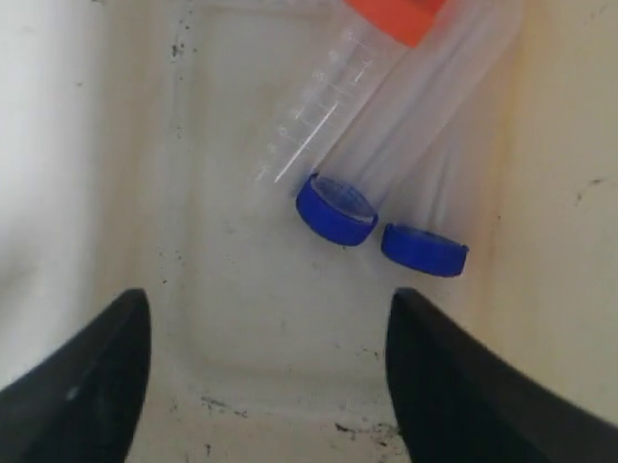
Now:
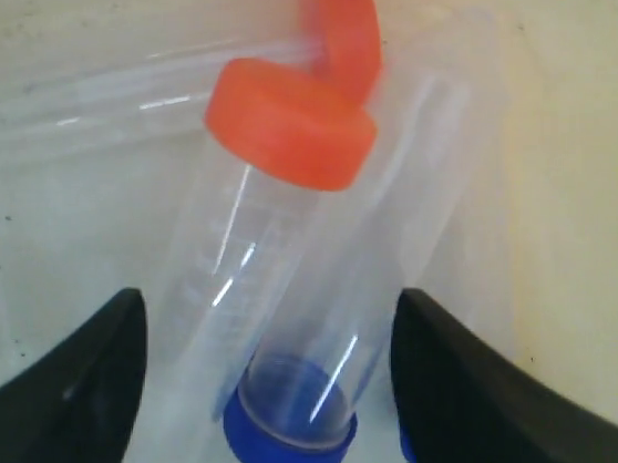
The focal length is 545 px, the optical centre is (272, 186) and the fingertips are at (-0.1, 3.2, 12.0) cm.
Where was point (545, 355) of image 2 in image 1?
[506, 216]
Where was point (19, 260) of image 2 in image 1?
[193, 79]
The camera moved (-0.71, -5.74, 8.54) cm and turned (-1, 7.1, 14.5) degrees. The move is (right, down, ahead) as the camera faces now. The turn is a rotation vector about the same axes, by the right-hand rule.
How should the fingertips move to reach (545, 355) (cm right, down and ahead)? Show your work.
In image 1: (506, 216)
Lens distortion: small
With the camera's turn undone = (506, 216) rotated by (1, -7.1, -14.5) degrees = (429, 157)
Shift in y = 157 − 355 = -198 px
Pixels from centre = 157 − 186 = -29 px
Depth = (focal length × move down − pixels from centre × move ahead) ÷ shift = (545 × (-5.74) − (-29) × 8.54) ÷ (-198) = (-3128.3 − (-247.66)) ÷ (-198) = -2880.64 ÷ (-198) = 14.5 cm
Right of the camera = (x − centre x) × depth ÷ focal length = (545 − 272) × 14.5 ÷ 545 = 7.3 cm
Down from the camera = (y − centre y) × depth ÷ focal length = (355 − 186) × 14.5 ÷ 545 = 4.5 cm
From the fingertips = (right, down, depth) − fingertips = (7.3, 4.5, 14.5) − (-0.1, 3.2, 12.0) = (7.4, 1.3, 2.5) cm
Is that point where the fingertips would close? no
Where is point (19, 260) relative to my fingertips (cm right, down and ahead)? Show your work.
In image 1: (193, 79)
Lens distortion: small
With the camera's turn undone = (193, 79) rotated by (1, -7.1, -14.5) degrees = (96, 99)
Shift in y = 99 − 260 = -161 px
Pixels from centre = 99 − 186 = -87 px
Depth = (focal length × move down − pixels from centre × move ahead) ÷ shift = (545 × (-5.74) − (-87) × 8.54) ÷ (-161) = (-3128.3 − (-742.98)) ÷ (-161) = -2385.32 ÷ (-161) = 14.8 cm
Right of the camera = (x − centre x) × depth ÷ focal length = (19 − 272) × 14.8 ÷ 545 = -6.9 cm
Down from the camera = (y − centre y) × depth ÷ focal length = (260 − 186) × 14.8 ÷ 545 = 2.0 cm
From the fingertips = (right, down, depth) − fingertips = (-6.9, 2.0, 14.8) − (-0.1, 3.2, 12.0) = (-6.8, -1.2, 2.8) cm
Is that point where the fingertips would close? no
